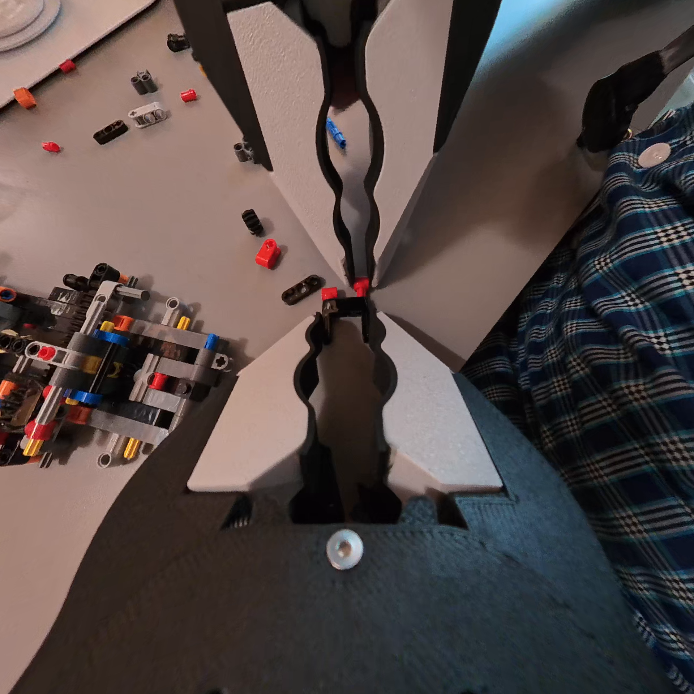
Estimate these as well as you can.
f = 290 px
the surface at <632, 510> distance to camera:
11 centimeters
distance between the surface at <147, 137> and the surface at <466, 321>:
25 centimeters
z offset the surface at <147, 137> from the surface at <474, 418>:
13 centimeters
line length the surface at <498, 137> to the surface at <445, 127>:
11 centimeters
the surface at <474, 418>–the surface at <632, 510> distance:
10 centimeters
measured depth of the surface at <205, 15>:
8 centimeters
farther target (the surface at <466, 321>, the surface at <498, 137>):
The surface at <498, 137>
